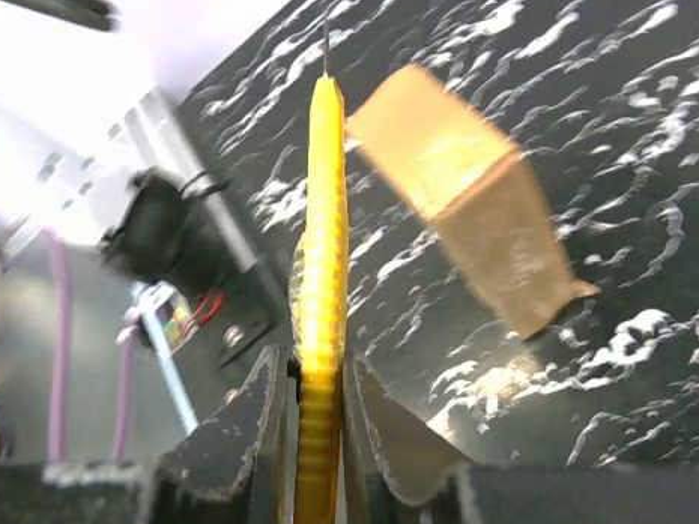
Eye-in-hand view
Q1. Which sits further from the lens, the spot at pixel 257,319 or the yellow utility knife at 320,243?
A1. Looks like the spot at pixel 257,319.

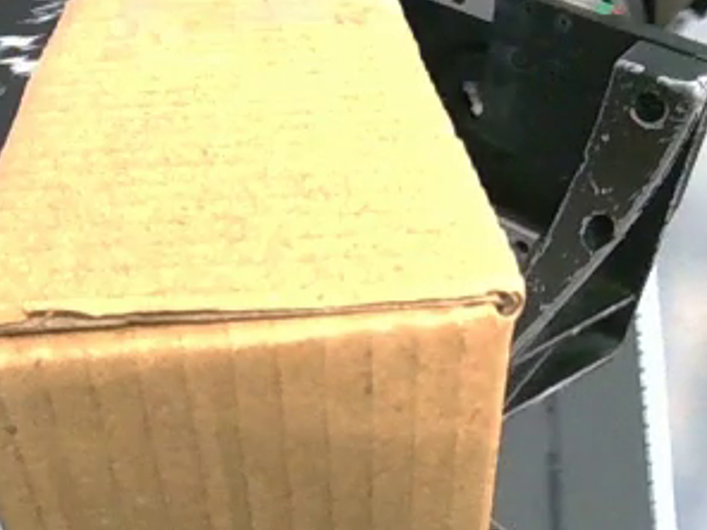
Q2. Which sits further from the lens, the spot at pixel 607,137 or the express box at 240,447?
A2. Looks like the spot at pixel 607,137.

